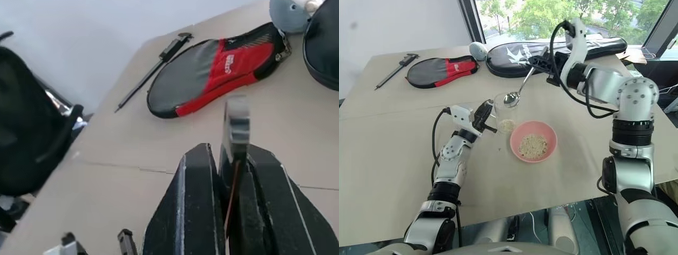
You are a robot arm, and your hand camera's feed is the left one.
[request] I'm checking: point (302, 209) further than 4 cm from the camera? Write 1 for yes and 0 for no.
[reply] 1
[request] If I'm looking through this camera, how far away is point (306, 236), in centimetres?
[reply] About 5.9 cm
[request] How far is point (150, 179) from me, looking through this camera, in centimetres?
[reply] About 47.9 cm
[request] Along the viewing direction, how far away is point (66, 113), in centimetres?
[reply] About 113.4 cm
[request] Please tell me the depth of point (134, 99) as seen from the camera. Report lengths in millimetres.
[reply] About 707 mm
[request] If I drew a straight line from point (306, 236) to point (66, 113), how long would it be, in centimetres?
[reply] About 113.9 cm
